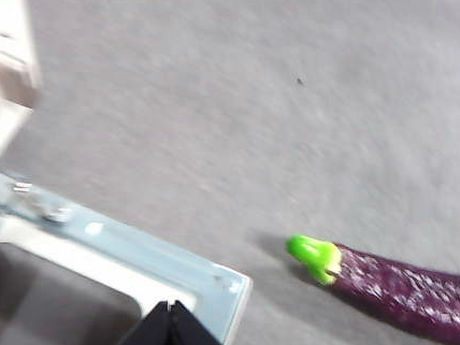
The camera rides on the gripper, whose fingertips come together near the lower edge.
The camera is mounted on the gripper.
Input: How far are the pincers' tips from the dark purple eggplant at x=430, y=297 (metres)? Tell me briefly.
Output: 0.210 m in a straight line.
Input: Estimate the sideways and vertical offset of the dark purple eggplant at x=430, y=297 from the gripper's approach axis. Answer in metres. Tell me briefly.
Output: Move the gripper 0.145 m right and 0.066 m down.
